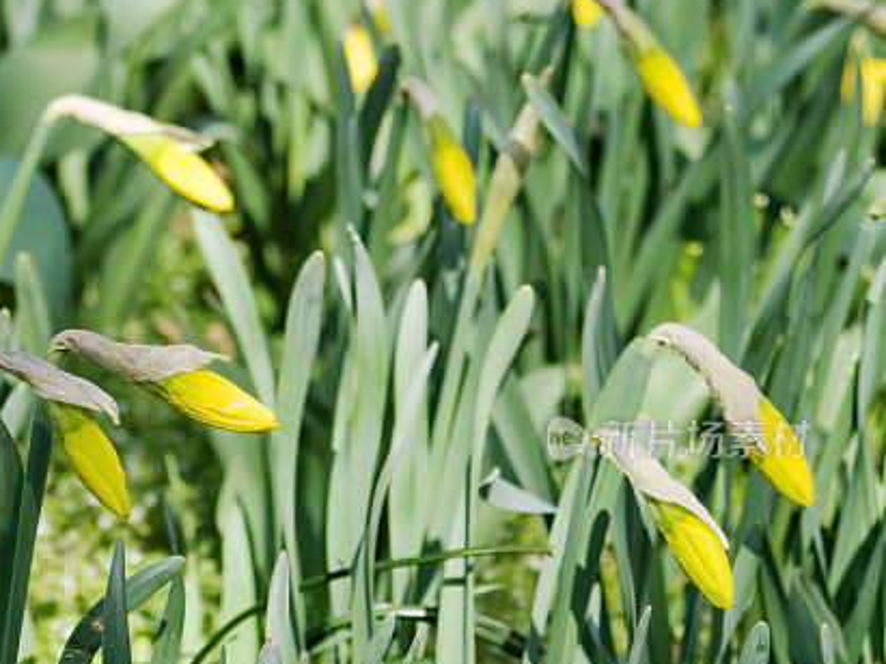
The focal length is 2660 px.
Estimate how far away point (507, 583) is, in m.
1.31
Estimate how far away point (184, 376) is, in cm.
84.7
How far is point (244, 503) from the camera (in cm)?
119.2
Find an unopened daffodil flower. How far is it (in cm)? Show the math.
Position in the image: (151, 147)
Opposite edges: (57, 98), (231, 197)
Span in pixels = √((231 − 57)² + (197 − 98)²) = 200 px
Real span ≈ 7.5 cm
Depth = focal length × real span / span in pixels = 2660 × 7.5 / 200 = 99.8 cm
